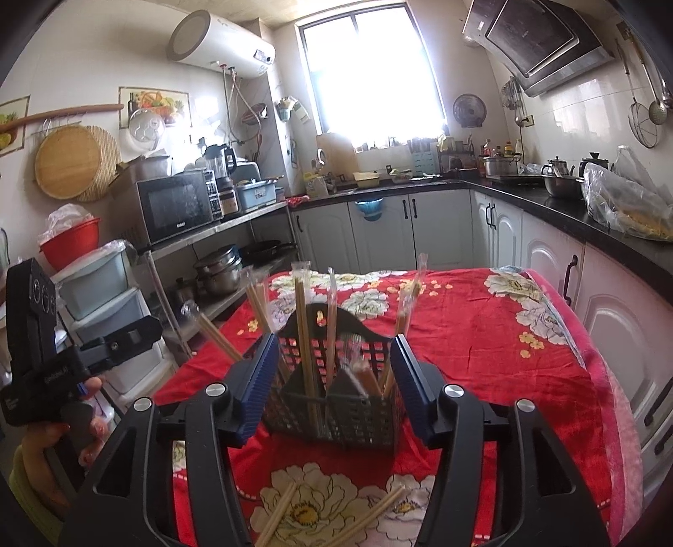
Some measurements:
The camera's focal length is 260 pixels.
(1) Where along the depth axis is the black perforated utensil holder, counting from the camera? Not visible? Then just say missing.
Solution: around 21.9 cm
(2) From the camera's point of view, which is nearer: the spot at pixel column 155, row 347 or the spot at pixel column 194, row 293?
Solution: the spot at pixel column 155, row 347
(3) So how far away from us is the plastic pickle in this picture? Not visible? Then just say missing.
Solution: missing
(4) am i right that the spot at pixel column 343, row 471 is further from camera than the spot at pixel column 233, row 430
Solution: yes
